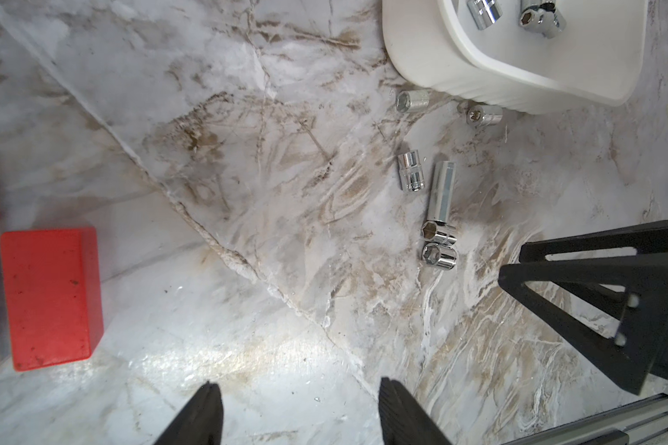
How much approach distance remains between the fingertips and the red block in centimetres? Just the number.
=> 3.9
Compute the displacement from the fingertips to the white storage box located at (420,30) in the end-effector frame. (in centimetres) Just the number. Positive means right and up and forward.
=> [+7.4, +11.1, +15.1]
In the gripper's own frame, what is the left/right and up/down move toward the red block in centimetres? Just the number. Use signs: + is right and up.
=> [-11.1, +0.6]
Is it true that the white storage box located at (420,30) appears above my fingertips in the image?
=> yes
